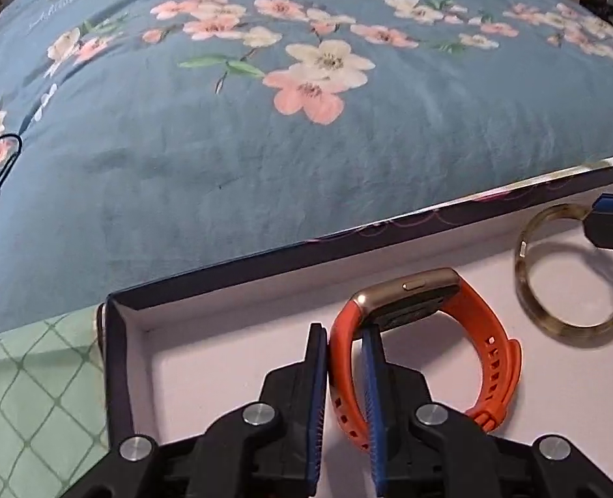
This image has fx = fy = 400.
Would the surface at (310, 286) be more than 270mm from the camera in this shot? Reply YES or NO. NO
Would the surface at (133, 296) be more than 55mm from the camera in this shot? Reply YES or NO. YES
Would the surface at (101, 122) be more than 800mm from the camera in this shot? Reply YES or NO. NO
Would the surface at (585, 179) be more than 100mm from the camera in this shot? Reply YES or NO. YES
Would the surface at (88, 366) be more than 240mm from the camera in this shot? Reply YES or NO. NO
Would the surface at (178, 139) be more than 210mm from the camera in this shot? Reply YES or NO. YES
